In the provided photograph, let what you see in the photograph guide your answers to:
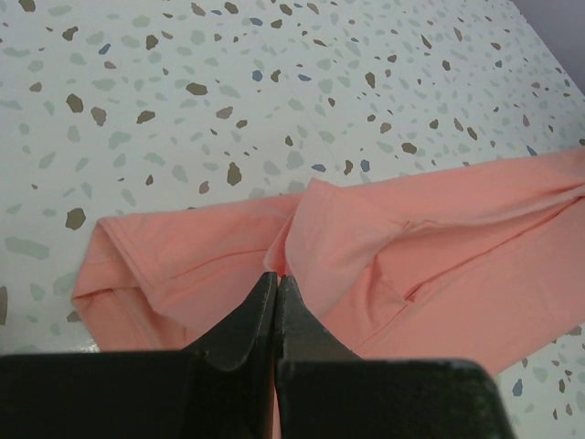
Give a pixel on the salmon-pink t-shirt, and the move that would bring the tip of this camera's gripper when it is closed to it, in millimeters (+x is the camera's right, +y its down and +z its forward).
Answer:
[439,238], offset (165, -7, 247)

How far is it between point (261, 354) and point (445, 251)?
0.360m

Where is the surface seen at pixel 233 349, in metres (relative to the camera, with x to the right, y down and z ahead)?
(-0.013, 0.026, 0.074)

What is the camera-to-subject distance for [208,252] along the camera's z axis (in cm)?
30.4

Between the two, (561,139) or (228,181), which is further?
(561,139)

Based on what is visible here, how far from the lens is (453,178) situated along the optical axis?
433mm

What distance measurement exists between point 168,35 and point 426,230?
1.133 ft

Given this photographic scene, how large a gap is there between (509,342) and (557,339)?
0.233 feet

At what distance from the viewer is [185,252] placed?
0.973ft

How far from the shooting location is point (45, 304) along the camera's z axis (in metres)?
0.264

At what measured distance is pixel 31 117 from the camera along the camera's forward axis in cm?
30.7

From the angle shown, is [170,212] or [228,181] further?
[228,181]

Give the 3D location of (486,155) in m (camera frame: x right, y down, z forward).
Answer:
(0.250, -0.090, 0.470)

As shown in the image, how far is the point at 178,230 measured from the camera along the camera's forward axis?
30.8 centimetres

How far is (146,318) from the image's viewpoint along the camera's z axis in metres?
0.279

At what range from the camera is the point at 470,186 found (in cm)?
43.8

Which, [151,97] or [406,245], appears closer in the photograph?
[151,97]

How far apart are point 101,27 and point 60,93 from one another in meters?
0.089
